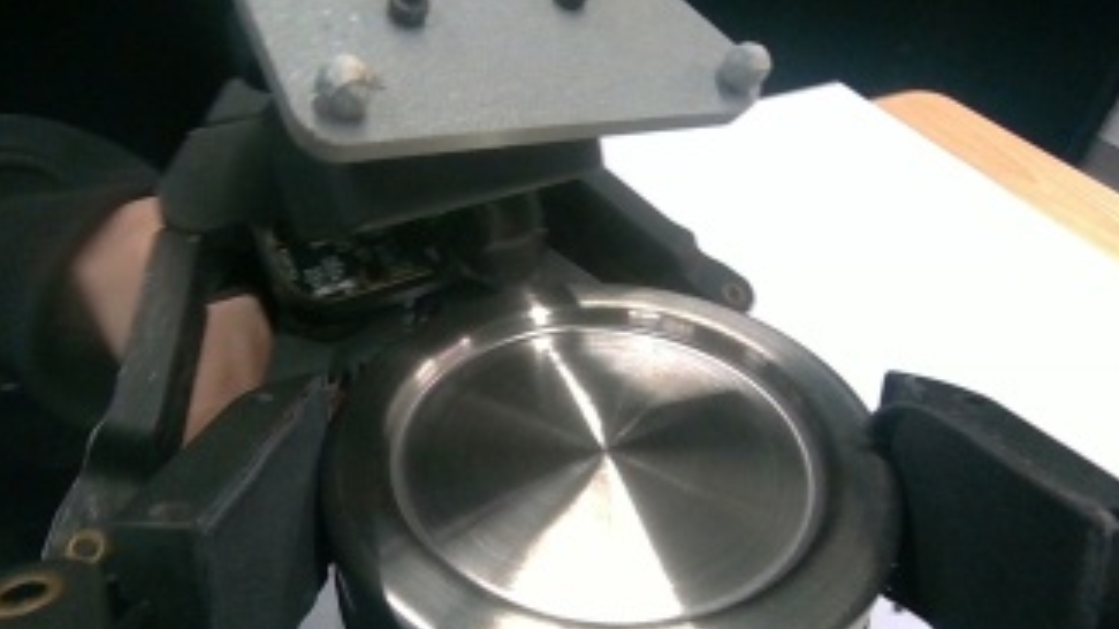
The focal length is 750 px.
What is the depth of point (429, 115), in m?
0.08
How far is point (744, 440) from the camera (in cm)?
8.6
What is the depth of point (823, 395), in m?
0.09
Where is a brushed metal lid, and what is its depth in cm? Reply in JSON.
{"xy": [609, 485], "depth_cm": 8.2}
